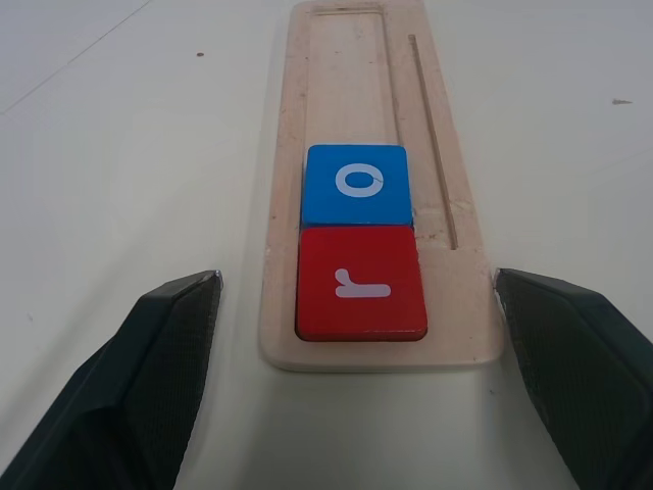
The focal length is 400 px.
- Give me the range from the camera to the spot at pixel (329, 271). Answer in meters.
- The z-distance from the camera to the spot at pixel (329, 271) is 0.103 m.
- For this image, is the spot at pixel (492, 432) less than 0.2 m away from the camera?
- Yes.
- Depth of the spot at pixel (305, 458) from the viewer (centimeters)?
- Seen from the camera, the spot at pixel (305, 458) lies at a depth of 8.9 cm.
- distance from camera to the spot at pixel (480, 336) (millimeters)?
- Along the camera's viewing axis, the spot at pixel (480, 336) is 97 mm out.
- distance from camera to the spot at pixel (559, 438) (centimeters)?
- The spot at pixel (559, 438) lies at roughly 7.7 cm from the camera.
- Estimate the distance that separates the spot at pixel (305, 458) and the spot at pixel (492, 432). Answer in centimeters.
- Measured point to point, the spot at pixel (305, 458) and the spot at pixel (492, 432) are 4.2 cm apart.
